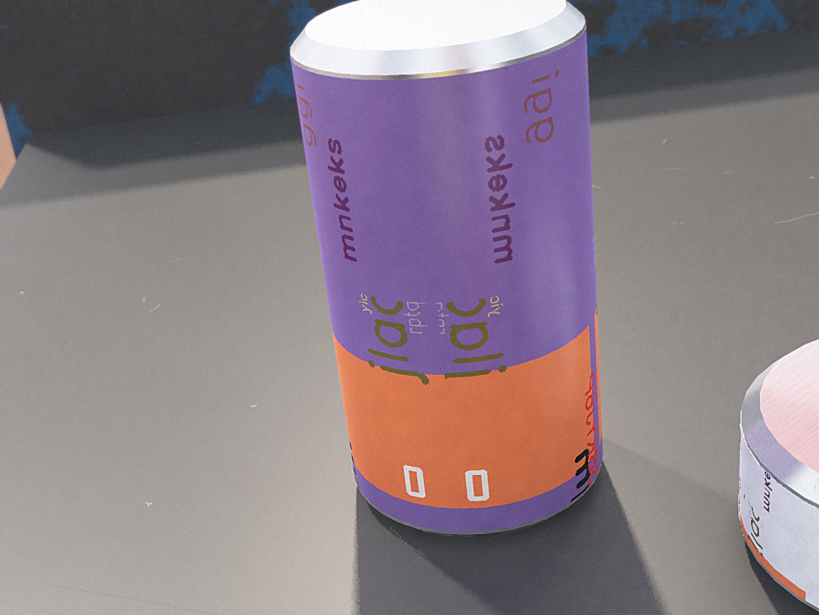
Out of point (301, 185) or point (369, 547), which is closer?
point (369, 547)

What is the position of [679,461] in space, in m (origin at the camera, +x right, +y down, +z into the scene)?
(0.071, 0.040, 0.310)

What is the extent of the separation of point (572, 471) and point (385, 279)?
70mm

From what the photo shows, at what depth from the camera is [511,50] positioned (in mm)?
237

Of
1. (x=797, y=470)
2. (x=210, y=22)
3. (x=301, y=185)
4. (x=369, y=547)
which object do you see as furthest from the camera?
(x=210, y=22)

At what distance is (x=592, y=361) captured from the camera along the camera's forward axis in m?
0.285

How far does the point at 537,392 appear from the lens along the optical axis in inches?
10.68

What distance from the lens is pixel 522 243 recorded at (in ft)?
0.834

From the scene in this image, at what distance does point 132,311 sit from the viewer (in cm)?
42.8

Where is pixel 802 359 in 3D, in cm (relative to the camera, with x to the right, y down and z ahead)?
(9.4, 1.3, 28.1)

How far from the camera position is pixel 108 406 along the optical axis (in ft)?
1.207

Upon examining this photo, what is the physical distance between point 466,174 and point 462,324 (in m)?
0.035

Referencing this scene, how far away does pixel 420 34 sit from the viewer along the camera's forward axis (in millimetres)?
246

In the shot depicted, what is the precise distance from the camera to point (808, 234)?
1.396 feet

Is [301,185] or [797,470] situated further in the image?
[301,185]

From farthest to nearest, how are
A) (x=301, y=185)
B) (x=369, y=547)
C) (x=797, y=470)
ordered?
(x=301, y=185) > (x=369, y=547) > (x=797, y=470)

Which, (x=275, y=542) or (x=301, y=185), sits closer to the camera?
(x=275, y=542)

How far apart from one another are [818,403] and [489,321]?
0.250 ft

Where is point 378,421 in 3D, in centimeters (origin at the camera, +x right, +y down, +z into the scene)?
(-0.7, 2.7, 28.1)

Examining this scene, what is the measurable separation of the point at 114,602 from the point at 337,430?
0.084 m

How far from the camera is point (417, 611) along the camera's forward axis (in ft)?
0.882

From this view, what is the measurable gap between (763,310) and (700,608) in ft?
0.473

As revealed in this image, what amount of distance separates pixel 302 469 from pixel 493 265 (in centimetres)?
10.1
